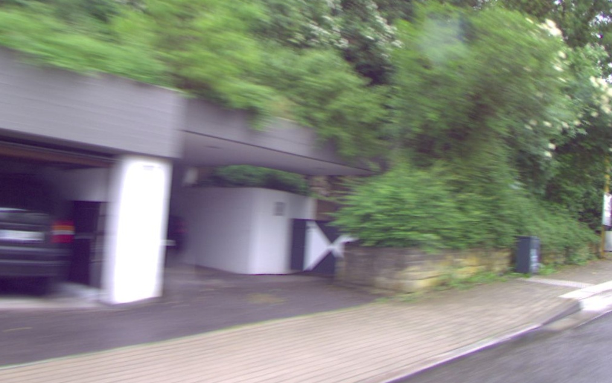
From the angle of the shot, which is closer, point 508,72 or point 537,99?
point 508,72

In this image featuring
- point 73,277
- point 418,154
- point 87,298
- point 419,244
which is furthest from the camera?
point 418,154

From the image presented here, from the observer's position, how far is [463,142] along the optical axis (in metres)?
11.7

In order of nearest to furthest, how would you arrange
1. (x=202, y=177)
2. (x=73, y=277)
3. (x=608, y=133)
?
(x=73, y=277) < (x=202, y=177) < (x=608, y=133)

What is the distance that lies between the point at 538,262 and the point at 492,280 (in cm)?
399

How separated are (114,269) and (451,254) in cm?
625

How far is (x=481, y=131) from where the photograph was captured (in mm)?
11337

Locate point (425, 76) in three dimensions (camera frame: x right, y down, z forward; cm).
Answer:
(188, -179, 1033)

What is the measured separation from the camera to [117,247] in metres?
7.45

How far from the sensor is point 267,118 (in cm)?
980

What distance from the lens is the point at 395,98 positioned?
1206cm

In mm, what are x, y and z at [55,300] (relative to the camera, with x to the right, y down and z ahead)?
(-3211, 1357, 7275)

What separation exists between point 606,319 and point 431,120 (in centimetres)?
380

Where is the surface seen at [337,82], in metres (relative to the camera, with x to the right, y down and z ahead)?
(0.52, -1.84, 10.84)

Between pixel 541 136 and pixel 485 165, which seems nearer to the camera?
pixel 485 165

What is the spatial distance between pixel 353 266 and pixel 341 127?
232cm

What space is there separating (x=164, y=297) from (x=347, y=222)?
3.98 metres

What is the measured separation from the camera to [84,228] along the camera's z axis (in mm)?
8285

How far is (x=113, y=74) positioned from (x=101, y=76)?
0.66 feet

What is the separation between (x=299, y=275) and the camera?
11.7m

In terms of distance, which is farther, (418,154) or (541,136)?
(541,136)

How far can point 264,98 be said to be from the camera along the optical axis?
9.75 m

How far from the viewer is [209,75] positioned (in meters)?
8.60
